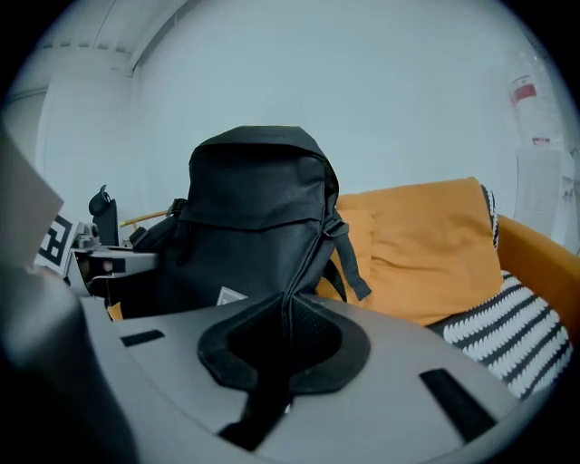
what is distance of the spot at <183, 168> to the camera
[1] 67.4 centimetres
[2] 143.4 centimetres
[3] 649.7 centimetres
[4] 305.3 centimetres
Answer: 1
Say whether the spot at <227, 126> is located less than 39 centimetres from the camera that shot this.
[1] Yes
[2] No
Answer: 2
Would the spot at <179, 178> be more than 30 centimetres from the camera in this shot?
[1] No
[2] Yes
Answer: 2
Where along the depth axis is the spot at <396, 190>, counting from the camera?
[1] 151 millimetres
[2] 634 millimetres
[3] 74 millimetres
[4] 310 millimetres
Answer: 4
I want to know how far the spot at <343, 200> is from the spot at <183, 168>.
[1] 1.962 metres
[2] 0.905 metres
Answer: 2
